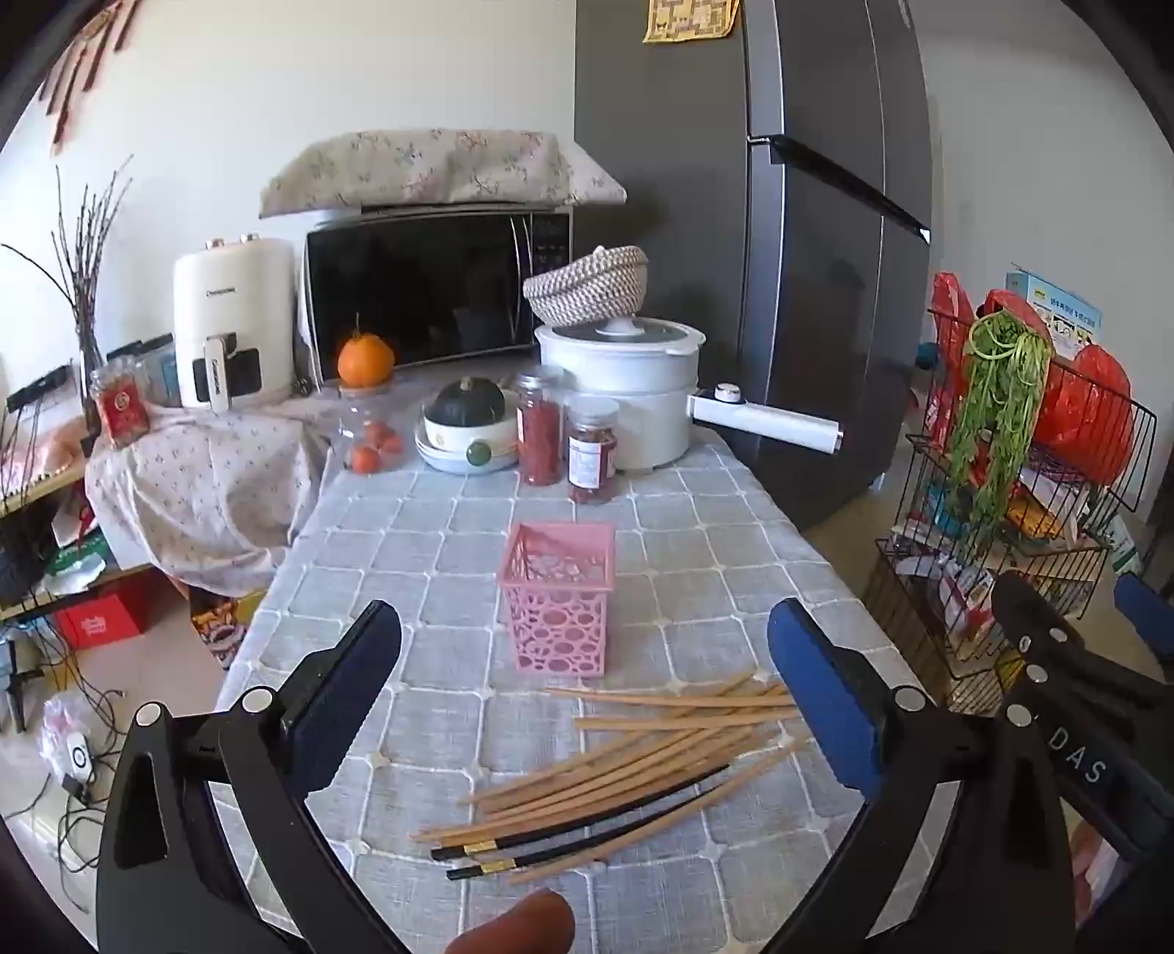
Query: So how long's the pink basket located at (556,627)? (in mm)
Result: 116 millimetres
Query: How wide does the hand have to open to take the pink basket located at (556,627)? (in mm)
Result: 67 millimetres
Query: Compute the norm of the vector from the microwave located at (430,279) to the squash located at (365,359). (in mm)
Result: 188 millimetres
